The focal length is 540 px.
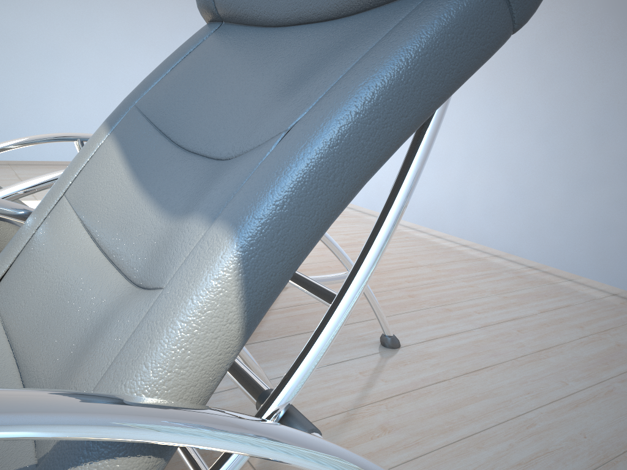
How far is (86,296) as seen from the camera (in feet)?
2.40

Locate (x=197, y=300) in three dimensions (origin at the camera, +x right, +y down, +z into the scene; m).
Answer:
(-0.10, 0.06, 0.47)

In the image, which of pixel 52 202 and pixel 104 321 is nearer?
pixel 104 321

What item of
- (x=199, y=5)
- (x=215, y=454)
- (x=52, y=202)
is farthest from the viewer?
(x=215, y=454)

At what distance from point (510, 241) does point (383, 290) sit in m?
1.17

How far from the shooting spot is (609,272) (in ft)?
9.36

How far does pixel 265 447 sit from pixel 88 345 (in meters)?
0.26

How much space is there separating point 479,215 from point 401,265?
81 cm

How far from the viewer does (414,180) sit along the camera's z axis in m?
0.58

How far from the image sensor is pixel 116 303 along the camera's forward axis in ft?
2.11

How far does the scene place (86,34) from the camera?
218 inches

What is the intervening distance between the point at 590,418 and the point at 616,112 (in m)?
1.79

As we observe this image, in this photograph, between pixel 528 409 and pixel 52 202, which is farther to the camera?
pixel 528 409

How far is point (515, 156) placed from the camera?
3.27 metres

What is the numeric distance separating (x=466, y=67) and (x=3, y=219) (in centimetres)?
111

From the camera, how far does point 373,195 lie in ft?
14.4

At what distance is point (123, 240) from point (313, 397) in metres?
1.00

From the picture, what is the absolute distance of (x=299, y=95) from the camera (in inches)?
23.8

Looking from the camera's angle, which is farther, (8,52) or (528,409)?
(8,52)

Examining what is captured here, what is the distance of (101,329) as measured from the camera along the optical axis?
1.96ft

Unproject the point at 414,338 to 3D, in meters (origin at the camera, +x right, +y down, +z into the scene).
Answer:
(0.39, 0.40, 2.08)

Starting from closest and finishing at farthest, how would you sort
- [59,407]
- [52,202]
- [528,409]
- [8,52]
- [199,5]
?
[59,407]
[52,202]
[199,5]
[528,409]
[8,52]

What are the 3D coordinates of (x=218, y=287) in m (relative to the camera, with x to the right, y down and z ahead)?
(-0.08, 0.05, 0.47)
